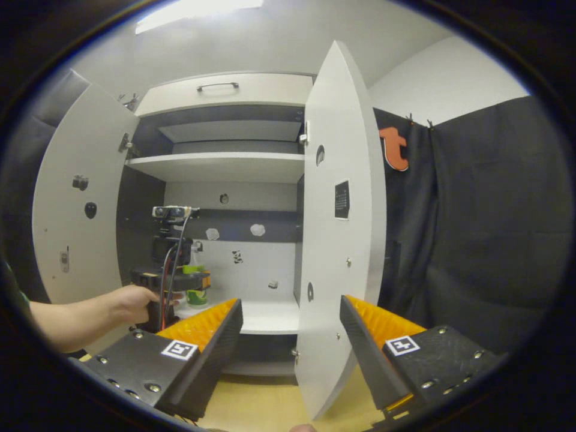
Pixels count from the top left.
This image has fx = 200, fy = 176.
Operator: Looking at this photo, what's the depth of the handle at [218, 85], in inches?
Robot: 15.2 inches
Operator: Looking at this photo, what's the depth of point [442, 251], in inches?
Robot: 30.4 inches
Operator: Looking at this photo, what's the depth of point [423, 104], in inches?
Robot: 36.8 inches
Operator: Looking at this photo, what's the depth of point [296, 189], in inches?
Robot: 27.6 inches
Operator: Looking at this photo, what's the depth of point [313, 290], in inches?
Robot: 11.2 inches
